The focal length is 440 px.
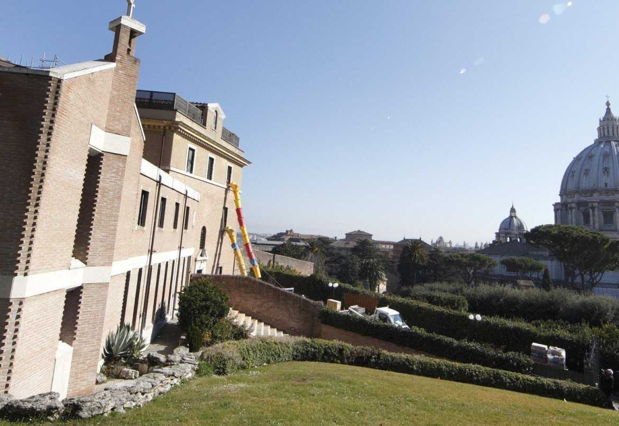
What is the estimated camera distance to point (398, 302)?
92.4 ft

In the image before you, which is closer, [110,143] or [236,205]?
[110,143]

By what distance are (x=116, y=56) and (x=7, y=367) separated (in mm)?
8317

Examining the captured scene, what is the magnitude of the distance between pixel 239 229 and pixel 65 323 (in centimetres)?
2075

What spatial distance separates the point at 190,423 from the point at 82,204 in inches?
263

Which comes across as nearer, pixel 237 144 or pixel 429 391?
pixel 429 391

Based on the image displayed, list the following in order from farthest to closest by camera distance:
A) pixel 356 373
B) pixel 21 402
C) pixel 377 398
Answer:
1. pixel 356 373
2. pixel 377 398
3. pixel 21 402

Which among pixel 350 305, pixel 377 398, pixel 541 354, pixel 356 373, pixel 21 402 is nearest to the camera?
pixel 21 402

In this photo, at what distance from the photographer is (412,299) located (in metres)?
31.2

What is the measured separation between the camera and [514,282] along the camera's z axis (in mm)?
75575

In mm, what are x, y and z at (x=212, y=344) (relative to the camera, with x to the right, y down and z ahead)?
(-3666, 5053, 17987)

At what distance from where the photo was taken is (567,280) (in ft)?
213

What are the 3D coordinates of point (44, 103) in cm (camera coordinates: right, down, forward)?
(-551, -232, 991)

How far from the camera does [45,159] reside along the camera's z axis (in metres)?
9.87

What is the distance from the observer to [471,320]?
77.7ft

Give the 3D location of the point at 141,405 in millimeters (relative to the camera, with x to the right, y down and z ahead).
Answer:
(-3478, 4055, 10087)

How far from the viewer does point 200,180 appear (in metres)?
25.7

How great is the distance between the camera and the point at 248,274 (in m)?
35.7

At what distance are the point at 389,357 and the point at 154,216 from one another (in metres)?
10.8

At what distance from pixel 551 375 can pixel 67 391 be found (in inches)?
665

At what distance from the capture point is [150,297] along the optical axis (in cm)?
1923

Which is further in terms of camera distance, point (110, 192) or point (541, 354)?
point (541, 354)

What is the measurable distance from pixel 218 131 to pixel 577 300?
26.8m
